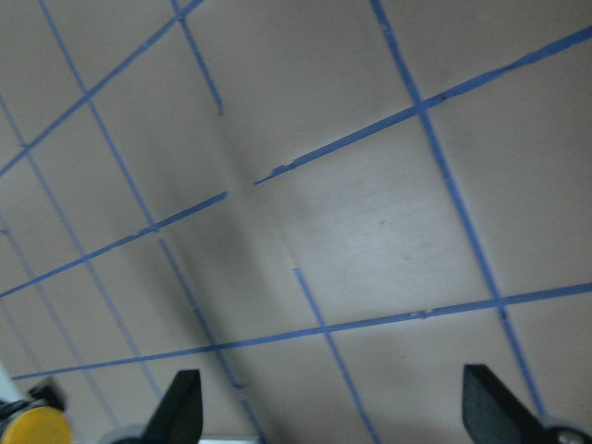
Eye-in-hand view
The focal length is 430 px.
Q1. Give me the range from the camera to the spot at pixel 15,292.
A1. About 1.070 m

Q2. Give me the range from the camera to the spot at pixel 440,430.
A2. About 0.593 m

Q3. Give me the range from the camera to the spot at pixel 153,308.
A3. About 0.819 m

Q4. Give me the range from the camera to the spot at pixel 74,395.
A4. About 1.102 m

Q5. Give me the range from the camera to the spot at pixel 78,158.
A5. About 0.779 m

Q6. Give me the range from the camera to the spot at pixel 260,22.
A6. About 0.524 m

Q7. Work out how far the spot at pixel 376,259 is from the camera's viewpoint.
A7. About 0.554 m

